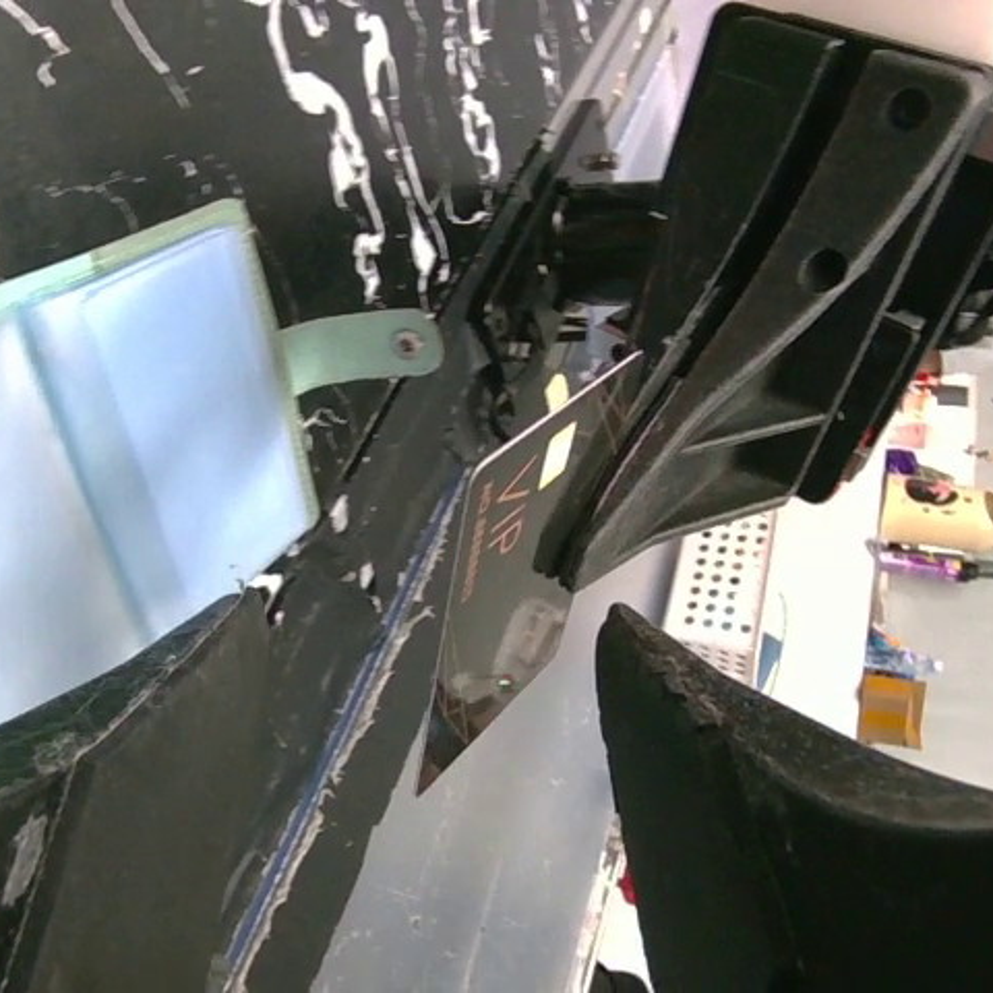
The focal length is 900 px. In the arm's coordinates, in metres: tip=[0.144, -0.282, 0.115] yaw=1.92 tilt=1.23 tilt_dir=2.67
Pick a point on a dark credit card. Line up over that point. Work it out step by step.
Dark credit card: pixel (509, 600)
Where the gripper would land: (422, 611)
Error right in the image: about 0.022 m
Error up in the image: about -0.004 m
Image right, in the arm's axes = (cos(yaw), sin(yaw)) = (cos(1.92), sin(1.92)) = (-0.342, 0.940)
Image up, in the arm's axes = (-sin(yaw), cos(yaw)) = (-0.940, -0.342)
Move = error right * image right + error up * image up = 0.022 * (-0.342, 0.940) + (-0.004) * (-0.940, -0.342) = (-0.004, 0.022) m
Goal = tip + move = (0.144, -0.282) + (-0.004, 0.022) = (0.140, -0.260) m
Length of the move = sqrt((-0.004)^2 + 0.022^2) = 0.022 m
Lined up before the move (within 0.02 m)? 0.022 >= 0.02, so no
